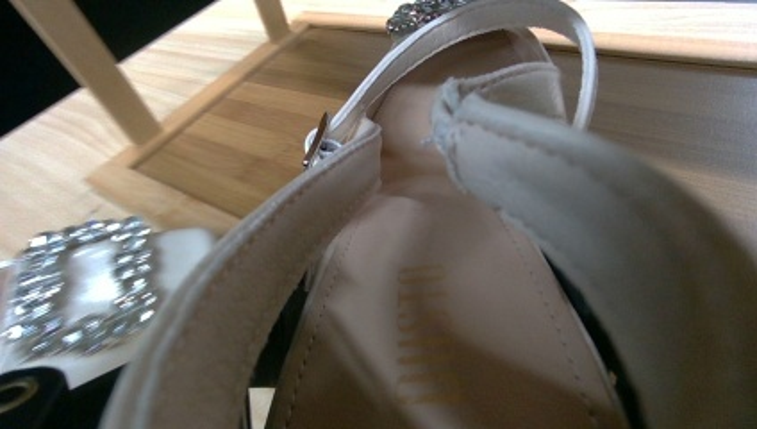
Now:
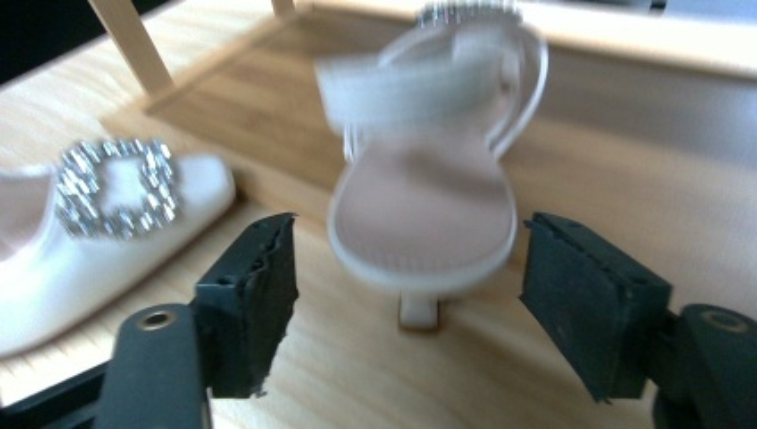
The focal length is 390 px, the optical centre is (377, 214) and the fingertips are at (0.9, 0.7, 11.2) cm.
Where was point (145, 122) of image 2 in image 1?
[132, 178]
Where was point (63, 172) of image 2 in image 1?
[22, 276]
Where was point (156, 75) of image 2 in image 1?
[141, 122]
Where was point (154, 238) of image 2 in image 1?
[130, 342]
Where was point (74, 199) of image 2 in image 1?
[30, 309]
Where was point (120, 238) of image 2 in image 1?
[87, 350]
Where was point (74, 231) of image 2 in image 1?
[28, 348]
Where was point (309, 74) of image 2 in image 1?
[307, 106]
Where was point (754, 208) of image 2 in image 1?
out of view
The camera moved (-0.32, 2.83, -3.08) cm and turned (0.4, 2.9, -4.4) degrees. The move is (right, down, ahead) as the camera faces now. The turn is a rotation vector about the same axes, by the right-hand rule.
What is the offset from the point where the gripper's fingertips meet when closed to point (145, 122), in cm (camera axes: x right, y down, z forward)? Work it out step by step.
Match in image 1: (132, 178)
Lens distortion: small
Without the rotation = (132, 178) rotated by (-0.4, -2.9, 4.4) degrees = (107, 159)
Parallax in x = 107 − 145 = -38 px
Pixels from centre = 107 − 377 = -270 px
Depth = (focal length × move right − pixels from centre × move ahead) ÷ parallax = (390 × (-0.32) − (-270) × (-3.08)) ÷ (-38) = (-124.8 − 831.6) ÷ (-38) = -956.4 ÷ (-38) = 25.2 cm
Right of the camera ≈ -15.2 cm
Down from the camera ≈ -6.0 cm
From the fingertips = (right, down, depth) − fingertips = (-15.2, -6.0, 25.2) − (0.9, 0.7, 11.2) = (-16.1, -6.7, 14.0) cm
Between the fingers? no
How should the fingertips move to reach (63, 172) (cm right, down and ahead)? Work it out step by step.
Match in image 1: (22, 276)
Lens distortion: small
Without the rotation = (22, 276) rotated by (-0.4, -2.9, 4.4) degrees = (-20, 252)
Parallax in x = -20 − 63 = -83 px
Pixels from centre = -20 − 377 = -397 px
Depth = (focal length × move right − pixels from centre × move ahead) ÷ parallax = (390 × (-0.32) − (-397) × (-3.08)) ÷ (-83) = (-124.8 − 1222.76) ÷ (-83) = -1347.56 ÷ (-83) = 16.2 cm
Right of the camera = (x − centre x) × depth ÷ focal length = (63 − 377) × 16.2 ÷ 390 = -13.0 cm
Down from the camera = (y − centre y) × depth ÷ focal length = (172 − 214) × 16.2 ÷ 390 = -1.7 cm
From the fingertips = (right, down, depth) − fingertips = (-13.0, -1.7, 16.2) − (0.9, 0.7, 11.2) = (-13.9, -2.4, 5.0) cm
Between the fingers? no
